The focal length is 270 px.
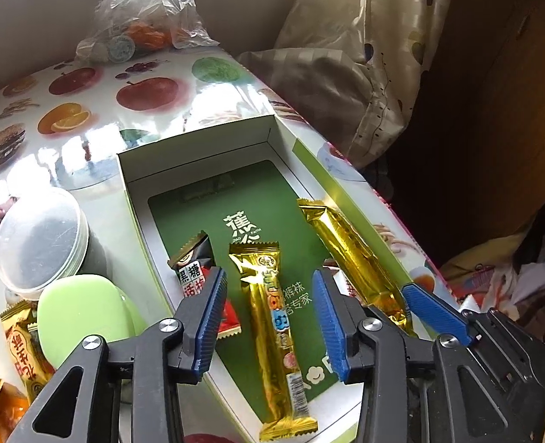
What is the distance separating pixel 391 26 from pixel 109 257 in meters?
0.62

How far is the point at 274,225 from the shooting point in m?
0.21

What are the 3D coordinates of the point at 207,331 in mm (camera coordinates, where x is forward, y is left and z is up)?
(81, 22, -37)

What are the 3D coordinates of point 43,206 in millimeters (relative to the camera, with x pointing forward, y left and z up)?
(112, 135, 7)

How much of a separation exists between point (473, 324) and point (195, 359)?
153 millimetres

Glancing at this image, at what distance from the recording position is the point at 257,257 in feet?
0.56

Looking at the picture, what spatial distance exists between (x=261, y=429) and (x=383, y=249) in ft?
0.48

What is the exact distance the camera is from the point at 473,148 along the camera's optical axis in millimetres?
593

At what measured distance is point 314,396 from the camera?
0.477ft

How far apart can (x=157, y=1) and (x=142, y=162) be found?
0.28 metres

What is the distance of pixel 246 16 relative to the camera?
484 mm

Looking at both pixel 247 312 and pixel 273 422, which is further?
pixel 247 312

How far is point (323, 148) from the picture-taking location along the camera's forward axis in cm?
27.6

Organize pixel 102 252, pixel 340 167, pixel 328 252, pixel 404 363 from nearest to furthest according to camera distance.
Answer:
pixel 404 363 < pixel 102 252 < pixel 328 252 < pixel 340 167

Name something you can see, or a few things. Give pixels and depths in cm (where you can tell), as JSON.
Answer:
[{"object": "pale green lid", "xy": [84, 315], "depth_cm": 9.0}, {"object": "clear-lidded jar", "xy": [41, 241]}, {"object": "long gold snack bar", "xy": [274, 332], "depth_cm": 14.4}, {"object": "open white box", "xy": [192, 143], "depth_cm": 20.7}, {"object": "plastic bag", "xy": [145, 9], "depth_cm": 25.7}, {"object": "curtain", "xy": [377, 26], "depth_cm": 40.2}]

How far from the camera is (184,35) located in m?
0.30

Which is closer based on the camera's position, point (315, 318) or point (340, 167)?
point (315, 318)

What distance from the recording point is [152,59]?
330 mm
